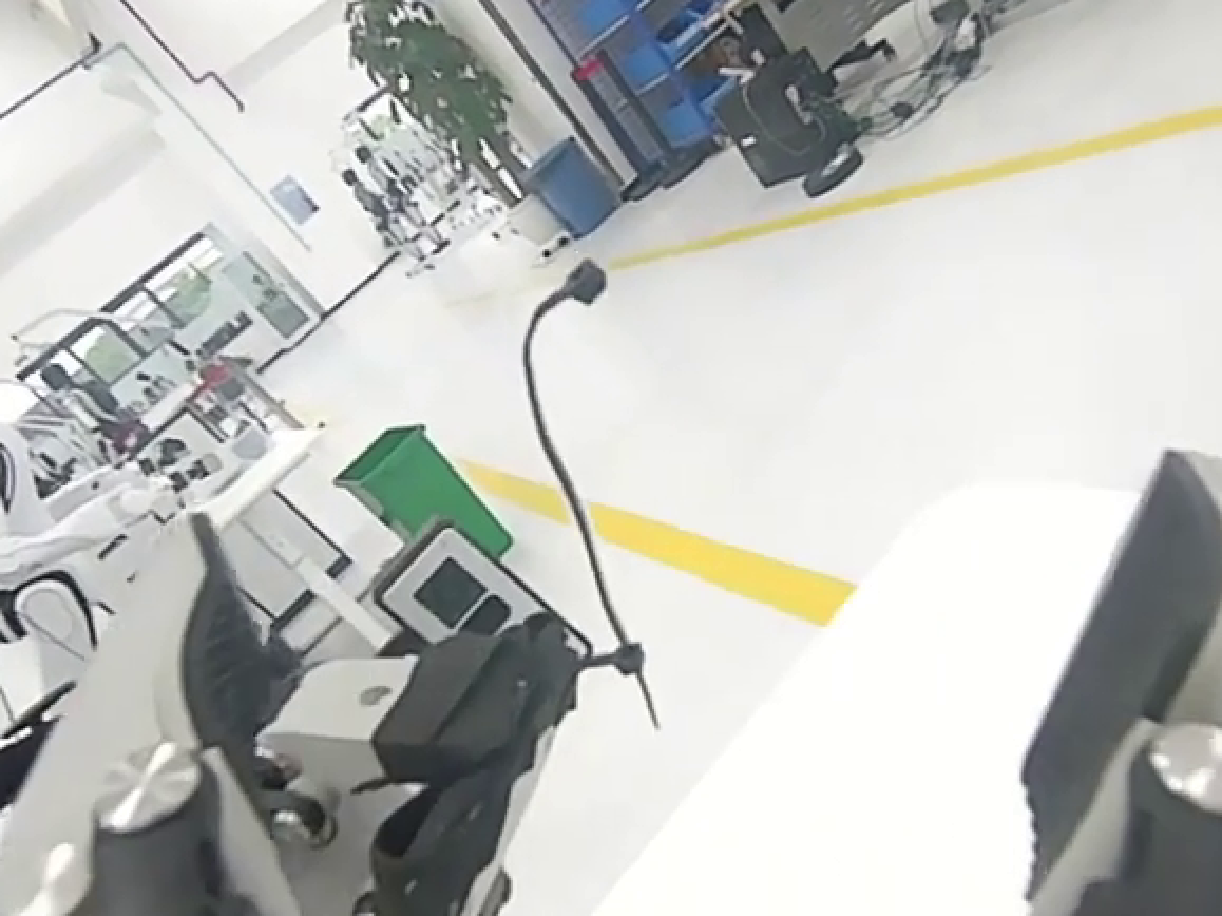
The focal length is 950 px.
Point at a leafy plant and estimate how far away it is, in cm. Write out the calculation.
Location: (399, 45)
Endpoints: (353, 0), (516, 163)
Size in the image = sqrt((516 - 353)**2 + (163 - 0)**2) = 231 px
Actual size ~ 128.1 cm
Depth = focal length * actual size / size in the image = 950 * 128.1 / 231 = 526.8 cm
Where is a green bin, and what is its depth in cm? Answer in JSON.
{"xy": [399, 478], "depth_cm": 257.6}
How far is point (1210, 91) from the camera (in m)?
2.226
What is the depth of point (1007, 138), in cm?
279.0
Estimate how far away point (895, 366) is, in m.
2.194
